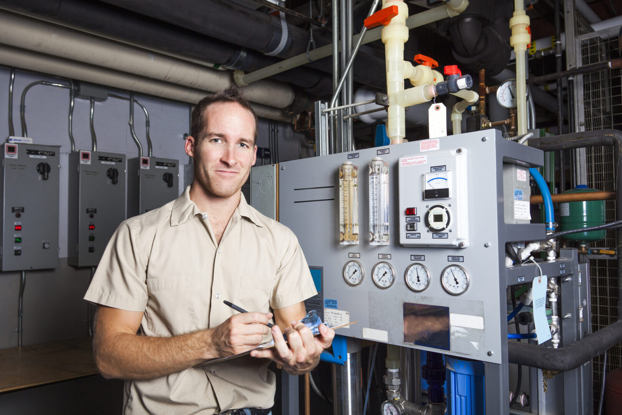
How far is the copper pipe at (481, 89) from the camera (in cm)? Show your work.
Opposite edges: (482, 68), (482, 115)
Actual size: about 25.2 cm
Apparent size = 115 - 68 = 47 px
Focal length: about 450 px
Depth = focal length * actual size / apparent size = 450 * 25.2 / 47 = 241.3 cm
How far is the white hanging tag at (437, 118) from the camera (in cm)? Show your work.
Opposite edges: (437, 103), (437, 137)
Actual size: about 12.3 cm
Apparent size = 137 - 103 = 34 px
Depth = focal length * actual size / apparent size = 450 * 12.3 / 34 = 162.8 cm
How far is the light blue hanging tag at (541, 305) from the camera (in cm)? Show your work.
Opposite edges: (538, 276), (543, 342)
Actual size: about 22.8 cm
Apparent size = sqrt((543 - 538)^2 + (342 - 276)^2) = 66 px
Depth = focal length * actual size / apparent size = 450 * 22.8 / 66 = 155.5 cm
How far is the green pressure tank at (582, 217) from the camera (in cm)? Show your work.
Opposite edges: (582, 184), (582, 241)
Actual size: about 33.7 cm
Apparent size = 241 - 184 = 57 px
Depth = focal length * actual size / apparent size = 450 * 33.7 / 57 = 266.1 cm
